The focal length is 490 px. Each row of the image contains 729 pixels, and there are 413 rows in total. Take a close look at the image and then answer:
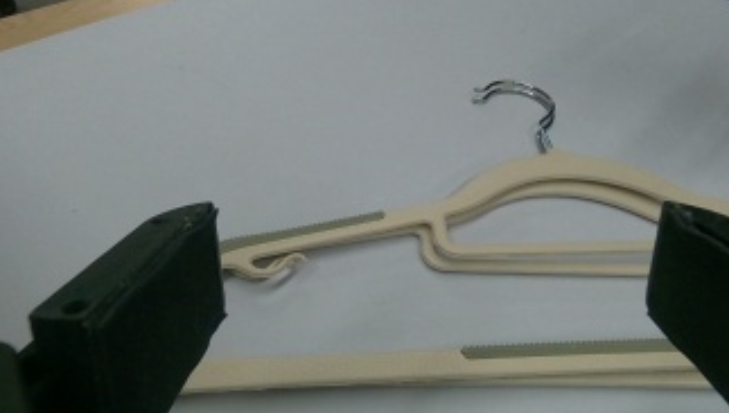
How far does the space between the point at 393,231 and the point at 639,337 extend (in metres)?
0.120

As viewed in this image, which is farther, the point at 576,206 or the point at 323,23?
the point at 323,23

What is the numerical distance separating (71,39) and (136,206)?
0.614ft

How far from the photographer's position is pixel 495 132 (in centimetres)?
30.1

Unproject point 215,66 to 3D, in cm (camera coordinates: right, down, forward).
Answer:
(-10.3, -9.7, 34.2)

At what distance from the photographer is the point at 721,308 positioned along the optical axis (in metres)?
0.075

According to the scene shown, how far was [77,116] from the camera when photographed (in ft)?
0.990

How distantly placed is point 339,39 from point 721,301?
336mm

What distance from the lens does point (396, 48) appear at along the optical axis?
0.365m

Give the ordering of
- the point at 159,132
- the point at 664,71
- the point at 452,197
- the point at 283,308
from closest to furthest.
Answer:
the point at 283,308
the point at 452,197
the point at 159,132
the point at 664,71

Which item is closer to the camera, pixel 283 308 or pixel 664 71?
pixel 283 308

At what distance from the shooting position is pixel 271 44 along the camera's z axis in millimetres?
364

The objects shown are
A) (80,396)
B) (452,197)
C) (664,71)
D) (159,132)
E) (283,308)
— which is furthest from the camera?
(664,71)

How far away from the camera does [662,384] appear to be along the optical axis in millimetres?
193

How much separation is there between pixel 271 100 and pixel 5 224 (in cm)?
15.7

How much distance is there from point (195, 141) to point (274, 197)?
6.8 cm

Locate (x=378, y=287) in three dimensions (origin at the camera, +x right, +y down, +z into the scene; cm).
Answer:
(0.6, 3.7, 22.5)

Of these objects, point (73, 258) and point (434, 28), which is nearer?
point (73, 258)

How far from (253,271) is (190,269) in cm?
14.4

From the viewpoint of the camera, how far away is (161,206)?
254 mm

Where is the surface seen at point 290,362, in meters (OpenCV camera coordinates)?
(-0.029, 0.062, 0.198)

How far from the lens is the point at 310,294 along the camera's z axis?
0.222 metres

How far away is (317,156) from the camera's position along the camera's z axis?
0.282 meters
